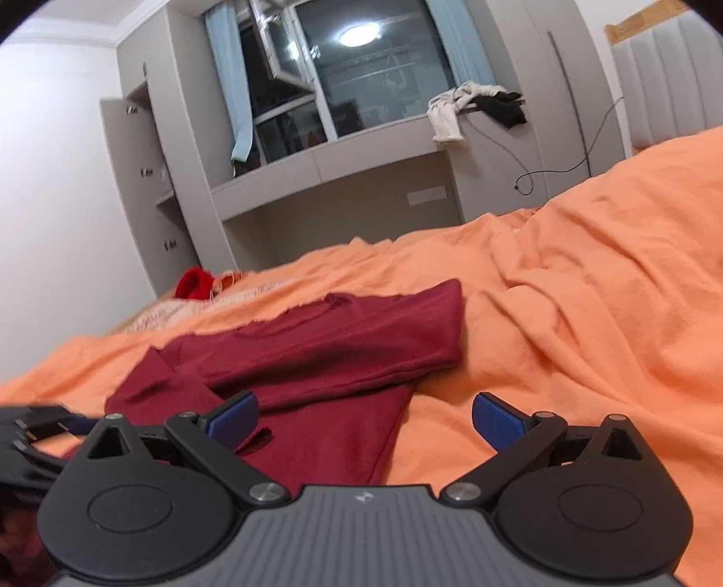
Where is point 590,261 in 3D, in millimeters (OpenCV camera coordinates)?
(226, -53, 278)

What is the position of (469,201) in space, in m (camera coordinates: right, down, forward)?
(0.519, -0.566, 1.546)

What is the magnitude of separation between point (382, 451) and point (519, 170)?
63.85 inches

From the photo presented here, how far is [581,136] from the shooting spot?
1.251 m

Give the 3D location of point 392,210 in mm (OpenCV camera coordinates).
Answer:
(175, -693, 2142)

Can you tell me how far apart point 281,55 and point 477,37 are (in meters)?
1.239

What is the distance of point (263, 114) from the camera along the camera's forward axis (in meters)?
2.087

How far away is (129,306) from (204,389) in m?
1.806

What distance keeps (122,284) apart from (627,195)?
7.205 ft

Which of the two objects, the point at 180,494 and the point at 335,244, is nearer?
the point at 180,494

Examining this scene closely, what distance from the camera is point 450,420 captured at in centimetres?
22.6

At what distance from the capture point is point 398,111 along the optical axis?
2095 millimetres

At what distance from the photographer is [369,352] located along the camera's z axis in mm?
291

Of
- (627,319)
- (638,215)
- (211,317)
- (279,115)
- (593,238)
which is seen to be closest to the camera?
(627,319)

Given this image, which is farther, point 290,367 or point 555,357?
point 290,367

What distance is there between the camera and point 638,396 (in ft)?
0.572

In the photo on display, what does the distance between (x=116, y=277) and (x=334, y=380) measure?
1.943 metres

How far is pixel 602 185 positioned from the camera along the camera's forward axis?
0.356 m

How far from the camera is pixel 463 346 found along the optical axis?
281 millimetres

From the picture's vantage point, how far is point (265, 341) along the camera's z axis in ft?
1.355

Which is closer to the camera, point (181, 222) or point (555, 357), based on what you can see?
point (555, 357)

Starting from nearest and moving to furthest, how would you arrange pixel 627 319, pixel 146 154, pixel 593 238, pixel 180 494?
pixel 180 494, pixel 627 319, pixel 593 238, pixel 146 154

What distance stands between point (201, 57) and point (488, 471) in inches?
105.39
